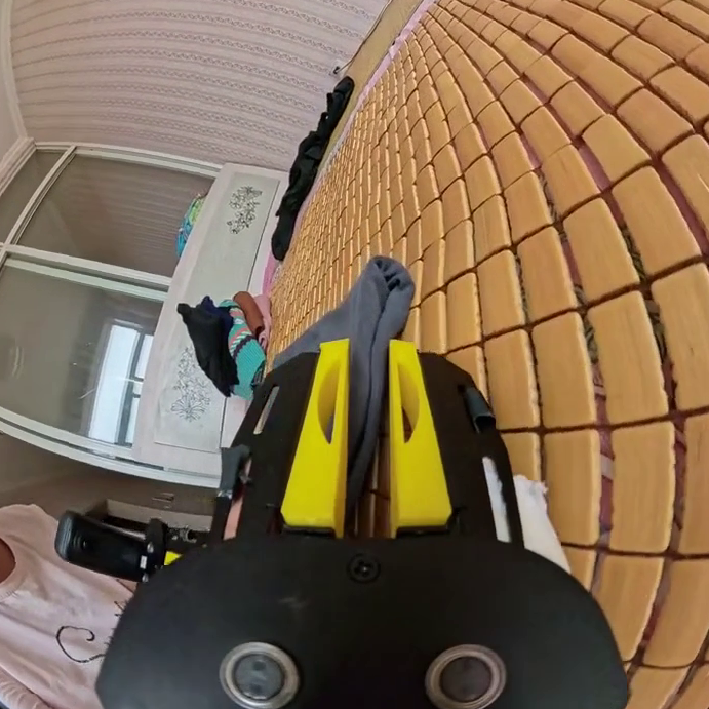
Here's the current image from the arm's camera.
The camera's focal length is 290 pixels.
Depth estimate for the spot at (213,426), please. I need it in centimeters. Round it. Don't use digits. one hundred twenty-four centimetres
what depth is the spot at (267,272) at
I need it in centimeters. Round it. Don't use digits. one hundred forty-six centimetres
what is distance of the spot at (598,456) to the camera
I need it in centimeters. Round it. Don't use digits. seven centimetres
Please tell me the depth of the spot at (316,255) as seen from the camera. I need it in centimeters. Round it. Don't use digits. fifty centimetres
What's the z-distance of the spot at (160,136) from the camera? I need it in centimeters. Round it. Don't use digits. one hundred twenty-eight centimetres
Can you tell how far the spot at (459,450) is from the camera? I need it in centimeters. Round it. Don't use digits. seven centimetres
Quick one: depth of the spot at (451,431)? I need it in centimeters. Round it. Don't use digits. eight centimetres
